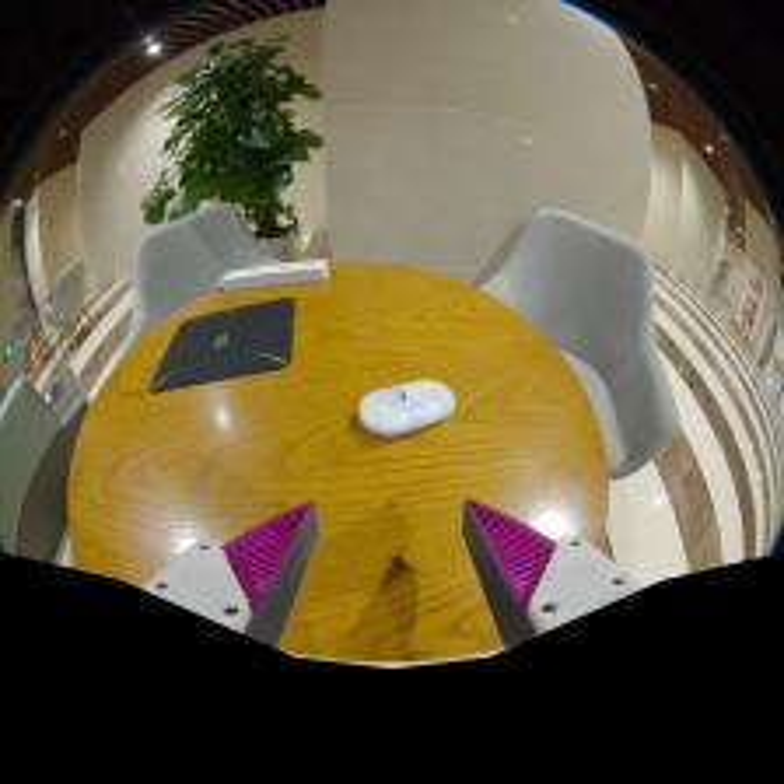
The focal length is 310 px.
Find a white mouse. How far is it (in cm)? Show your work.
Position in the image: (390, 411)
Opposite edges: (361, 422), (450, 392)
Size in the image = sqrt((450 - 361)**2 + (422 - 392)**2) = 94 px
True size ~ 10.3 cm
Depth = focal length * true size / size in the image = 310 * 10.3 / 94 = 34.0 cm
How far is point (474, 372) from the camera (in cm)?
38.7
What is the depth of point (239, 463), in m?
0.29
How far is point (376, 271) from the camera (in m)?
0.60
